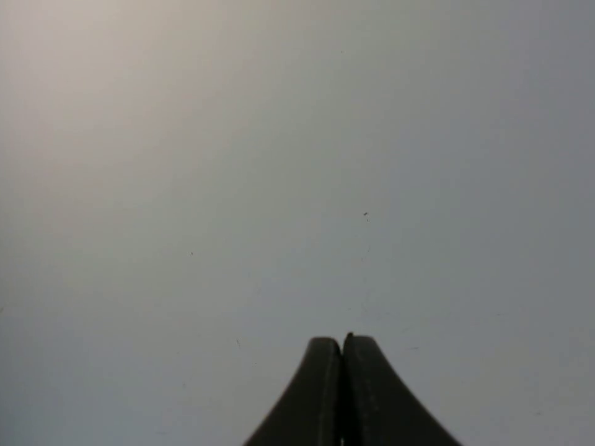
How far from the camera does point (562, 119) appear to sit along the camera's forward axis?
556mm

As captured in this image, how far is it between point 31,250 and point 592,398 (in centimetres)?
85.0

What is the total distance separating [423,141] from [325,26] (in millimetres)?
181

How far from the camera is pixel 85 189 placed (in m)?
0.880

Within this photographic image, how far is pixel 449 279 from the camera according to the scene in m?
0.626

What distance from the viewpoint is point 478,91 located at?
59.2cm

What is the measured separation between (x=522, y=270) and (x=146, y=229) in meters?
0.520

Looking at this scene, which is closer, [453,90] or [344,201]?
[453,90]

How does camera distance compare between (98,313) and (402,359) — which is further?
(98,313)

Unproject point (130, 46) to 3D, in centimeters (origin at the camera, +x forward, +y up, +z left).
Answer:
(80.6, 24.7, 23.3)

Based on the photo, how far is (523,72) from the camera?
0.569m

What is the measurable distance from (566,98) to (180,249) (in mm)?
528

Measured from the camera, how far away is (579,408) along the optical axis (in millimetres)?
572

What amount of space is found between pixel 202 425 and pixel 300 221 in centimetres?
34.8

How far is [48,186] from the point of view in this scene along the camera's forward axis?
0.917 metres

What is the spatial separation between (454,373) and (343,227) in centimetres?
21.2

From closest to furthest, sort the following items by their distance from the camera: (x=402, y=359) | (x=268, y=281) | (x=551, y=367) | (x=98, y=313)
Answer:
1. (x=551, y=367)
2. (x=402, y=359)
3. (x=268, y=281)
4. (x=98, y=313)

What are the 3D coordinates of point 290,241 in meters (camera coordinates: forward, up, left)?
(0.720, -0.023, 0.009)

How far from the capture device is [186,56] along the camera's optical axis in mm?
764

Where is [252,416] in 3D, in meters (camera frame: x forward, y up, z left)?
(0.779, -0.268, 0.062)

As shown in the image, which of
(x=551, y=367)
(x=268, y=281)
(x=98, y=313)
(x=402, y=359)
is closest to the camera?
(x=551, y=367)

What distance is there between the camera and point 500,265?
1.959 feet

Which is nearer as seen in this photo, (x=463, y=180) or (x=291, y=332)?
(x=463, y=180)
